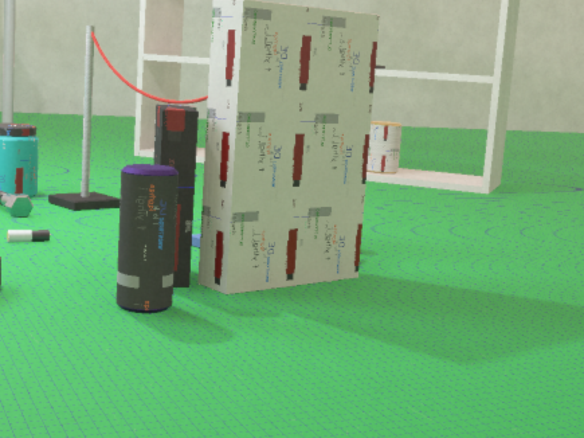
> Report the depth value at the box seen at (285,144).
(a) 95.6 cm (b) 45.7 cm
a
> The spot at (564,242) — depth?
(a) 84.4 cm (b) 139.0 cm
b
> Is the jar seen at (8,159) out past 270 cm from the camera?
(a) Yes (b) No
b
> Which is closer to the camera if you compare the spot at (492,421) and the spot at (296,104)?
(a) the spot at (492,421) (b) the spot at (296,104)
a
> What distance separates the spot at (279,85) from the camera?
(a) 24.5 cm (b) 48.0 cm (c) 93.8 cm (d) 12.5 cm
c
> How far does the spot at (273,268) lie from the point of view of this shot?
(a) 49.4 cm (b) 97.4 cm (c) 25.0 cm (d) 12.7 cm
b
> does the spot at (263,262) sit further than 200 cm away from the lens
(a) No (b) Yes
a
> does the camera sit more than 200 cm from the spot at (240,281)
(a) No (b) Yes
a
